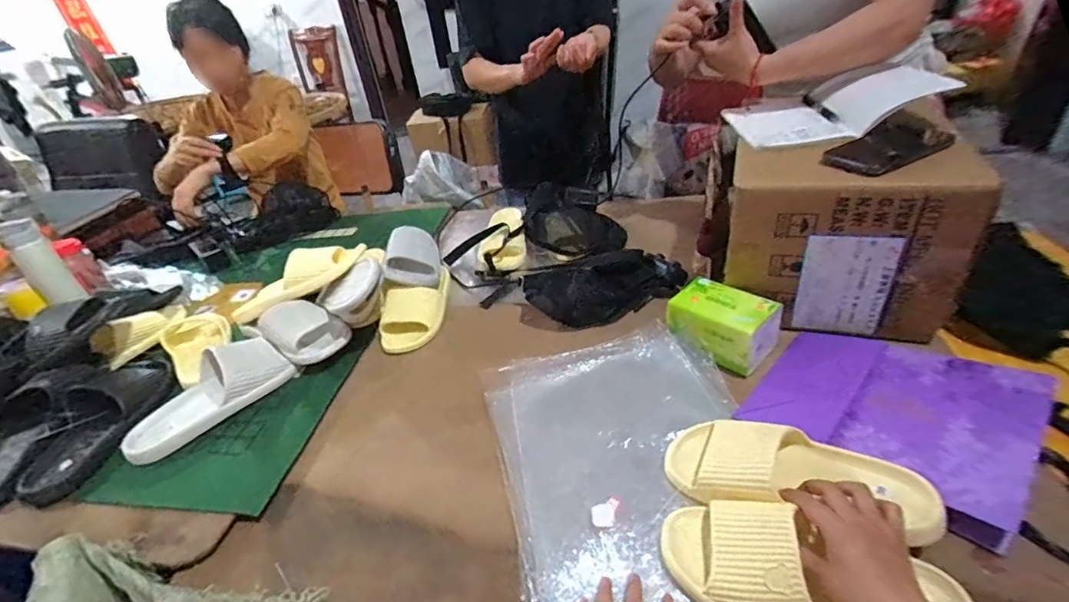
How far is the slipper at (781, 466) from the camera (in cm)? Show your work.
Edges: (666, 449), (946, 509)
Physical span across the view: about 30.3 cm
Span in the image = sqrt((946 - 666)^2 + (509 - 449)^2) = 286 px
Focal length: about 480 px
Depth = focal length * physical span / span in the image = 480 * 30.3 / 286 = 50.9 cm
